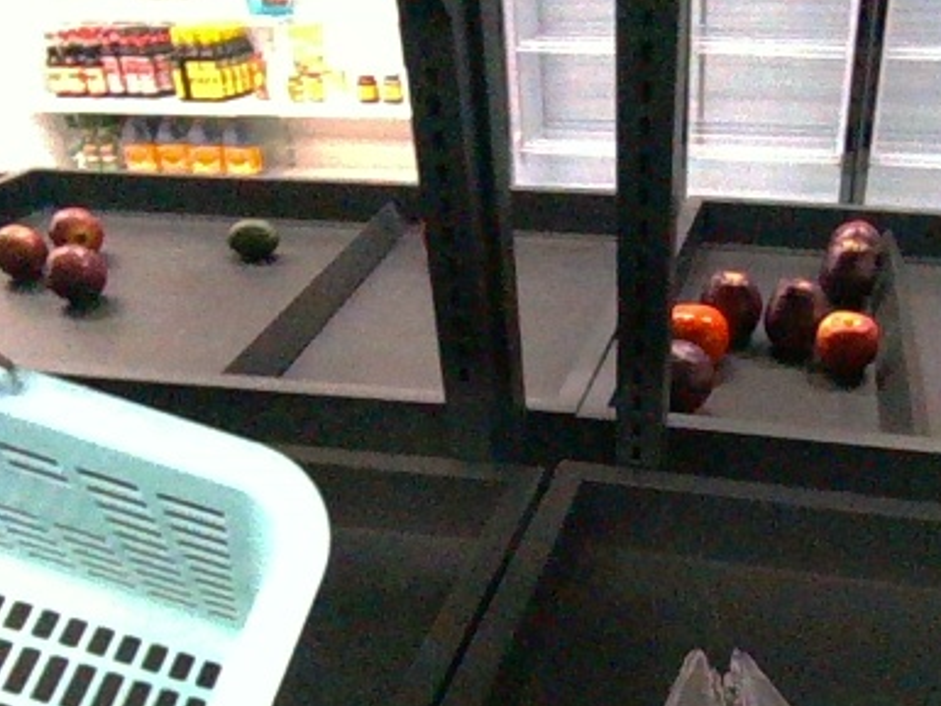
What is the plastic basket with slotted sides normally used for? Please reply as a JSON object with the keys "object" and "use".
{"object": "plastic basket", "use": "holding and carrying items"}
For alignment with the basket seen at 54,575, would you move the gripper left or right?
left
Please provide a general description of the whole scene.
The photo shows what appears to be a shop display, with dark trays holding a few pieces of round and oval produce. Behind them are a brightly lit shelf stocked with bottles and jars and some empty white shelving, while a pale aqua plastic basket occupies the lower left. The tips of a translucent gripper are visible at the bottom edge.
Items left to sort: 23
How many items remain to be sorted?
23 items
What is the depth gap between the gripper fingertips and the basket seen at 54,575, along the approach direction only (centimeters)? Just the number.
28.8
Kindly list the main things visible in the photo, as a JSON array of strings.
["pale aqua plastic basket", "dark display trays", "reddish round fruits", "green oval fruit", "dark purple produce", "orange-red round produce", "bottles and jars on a lit shelf", "empty white shelves", "translucent gripper tips"]
